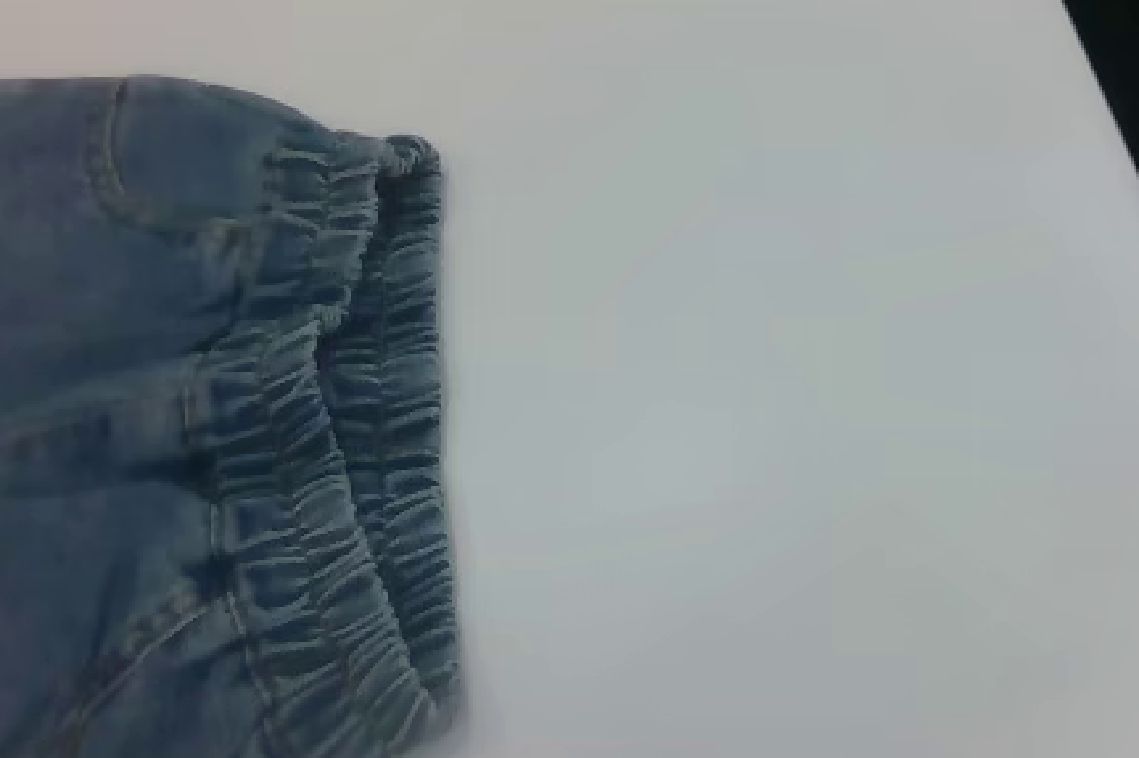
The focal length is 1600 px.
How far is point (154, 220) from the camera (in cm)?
53.8
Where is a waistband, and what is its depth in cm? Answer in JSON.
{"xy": [347, 445], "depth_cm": 49.4}
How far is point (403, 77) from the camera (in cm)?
59.1
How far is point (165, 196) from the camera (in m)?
0.541
